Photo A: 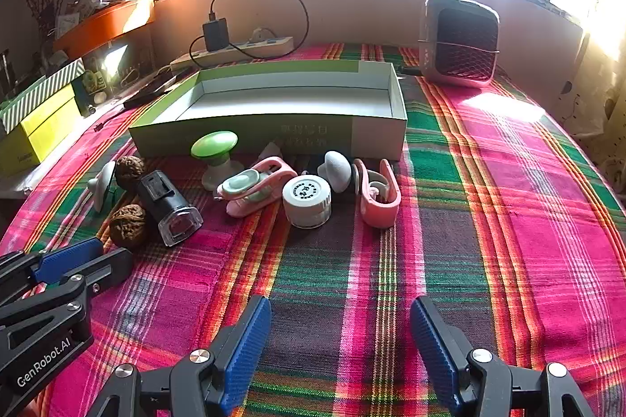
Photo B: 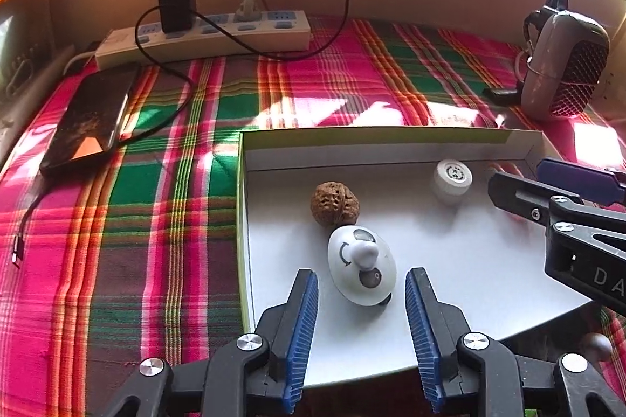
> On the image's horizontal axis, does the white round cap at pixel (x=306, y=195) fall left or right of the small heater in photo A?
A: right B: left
B
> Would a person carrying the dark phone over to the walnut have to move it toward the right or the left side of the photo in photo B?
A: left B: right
B
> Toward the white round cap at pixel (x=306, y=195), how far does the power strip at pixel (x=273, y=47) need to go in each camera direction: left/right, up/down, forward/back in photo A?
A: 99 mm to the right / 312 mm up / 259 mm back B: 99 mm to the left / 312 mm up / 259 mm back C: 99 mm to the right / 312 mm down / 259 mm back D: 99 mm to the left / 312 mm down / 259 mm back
C
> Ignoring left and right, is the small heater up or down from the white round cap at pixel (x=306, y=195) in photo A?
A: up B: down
A
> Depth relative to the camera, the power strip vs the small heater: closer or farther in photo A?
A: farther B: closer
A
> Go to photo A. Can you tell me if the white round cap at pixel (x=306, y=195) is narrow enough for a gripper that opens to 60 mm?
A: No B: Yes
B
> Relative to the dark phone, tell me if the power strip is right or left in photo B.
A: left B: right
B
